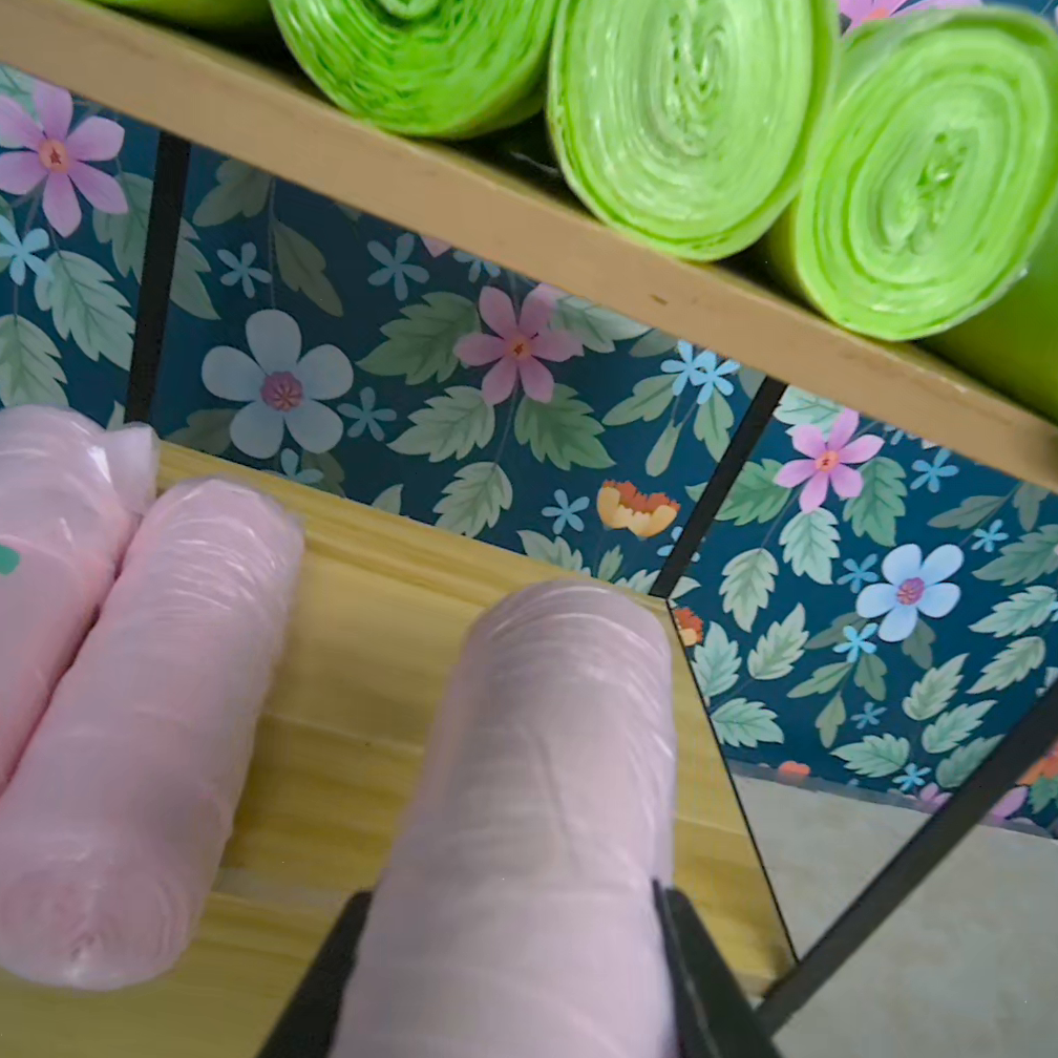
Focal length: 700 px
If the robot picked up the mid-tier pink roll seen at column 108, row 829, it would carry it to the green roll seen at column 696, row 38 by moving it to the right in the frame.
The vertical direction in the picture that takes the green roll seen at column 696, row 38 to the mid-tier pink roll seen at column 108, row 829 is down.
